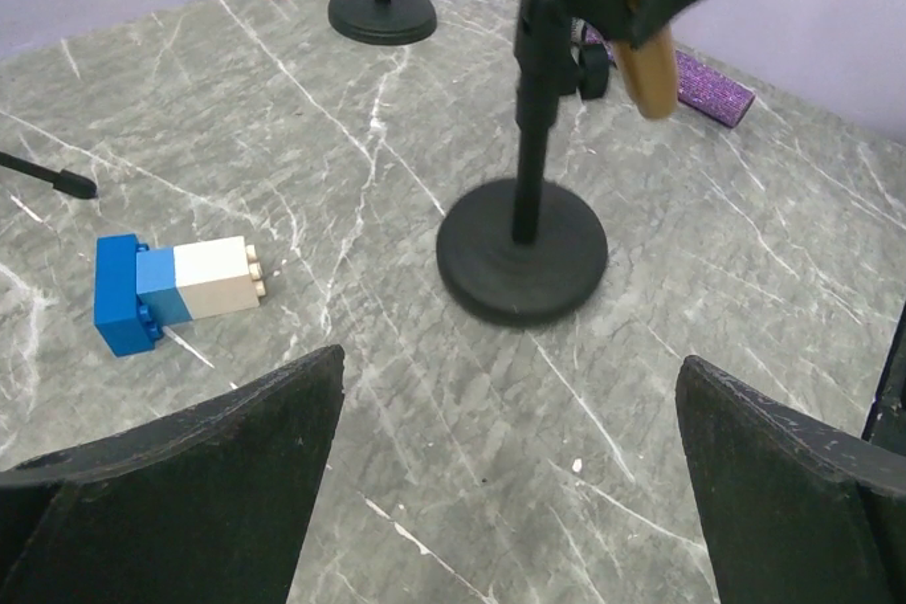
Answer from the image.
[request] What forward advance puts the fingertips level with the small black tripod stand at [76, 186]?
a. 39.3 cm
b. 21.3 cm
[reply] b
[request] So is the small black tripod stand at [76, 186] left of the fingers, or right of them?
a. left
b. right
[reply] a
